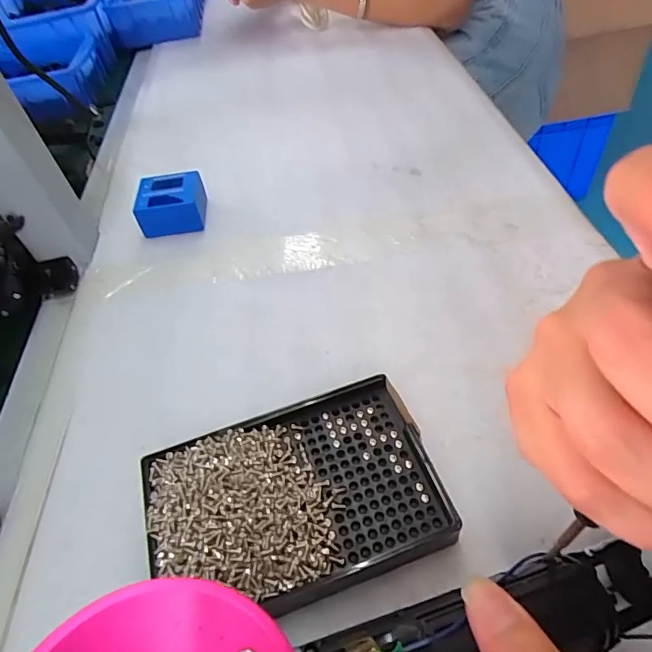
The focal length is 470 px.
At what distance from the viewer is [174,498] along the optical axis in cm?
22.2

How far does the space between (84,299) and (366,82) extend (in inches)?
15.14

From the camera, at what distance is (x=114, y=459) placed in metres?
0.27

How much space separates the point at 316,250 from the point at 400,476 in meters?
0.19

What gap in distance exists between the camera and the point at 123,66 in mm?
720

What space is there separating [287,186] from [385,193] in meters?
0.09

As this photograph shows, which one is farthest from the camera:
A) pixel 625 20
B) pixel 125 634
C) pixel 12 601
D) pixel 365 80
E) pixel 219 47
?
pixel 625 20

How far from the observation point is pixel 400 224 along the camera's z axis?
1.235ft

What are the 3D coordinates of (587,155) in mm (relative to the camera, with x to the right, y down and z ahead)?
(732, -477, 1304)

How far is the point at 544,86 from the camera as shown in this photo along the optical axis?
0.70 meters

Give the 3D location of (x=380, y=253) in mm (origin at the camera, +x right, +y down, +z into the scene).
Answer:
(42, -56, 360)

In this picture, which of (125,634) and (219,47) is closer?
(125,634)

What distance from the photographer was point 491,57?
67.9 cm

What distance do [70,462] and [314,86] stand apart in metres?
0.47

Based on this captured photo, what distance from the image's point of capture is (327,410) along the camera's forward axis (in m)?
0.26

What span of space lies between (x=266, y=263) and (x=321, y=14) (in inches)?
20.34

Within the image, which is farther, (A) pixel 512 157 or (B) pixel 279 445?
(A) pixel 512 157

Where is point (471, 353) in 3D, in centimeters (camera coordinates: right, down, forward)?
(9.2, 1.7, 29.4)

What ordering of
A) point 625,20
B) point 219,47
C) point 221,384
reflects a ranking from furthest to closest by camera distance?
point 625,20, point 219,47, point 221,384

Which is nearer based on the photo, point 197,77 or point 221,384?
point 221,384

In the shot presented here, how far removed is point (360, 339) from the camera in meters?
0.31

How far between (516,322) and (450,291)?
0.05m

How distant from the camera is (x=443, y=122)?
0.46 metres
